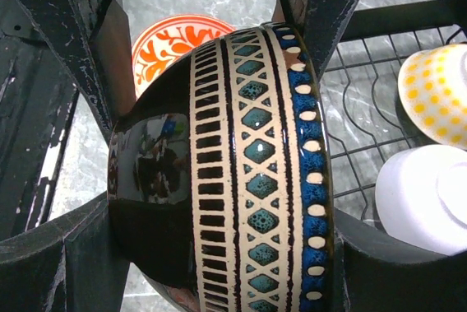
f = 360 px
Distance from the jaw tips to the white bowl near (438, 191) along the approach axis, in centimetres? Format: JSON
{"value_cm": 7.4}

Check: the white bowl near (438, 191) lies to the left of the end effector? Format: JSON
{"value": false}

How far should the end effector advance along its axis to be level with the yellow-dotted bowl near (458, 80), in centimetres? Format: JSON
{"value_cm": 18.2}

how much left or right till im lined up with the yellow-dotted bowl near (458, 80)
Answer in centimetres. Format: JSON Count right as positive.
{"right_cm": 22.4}

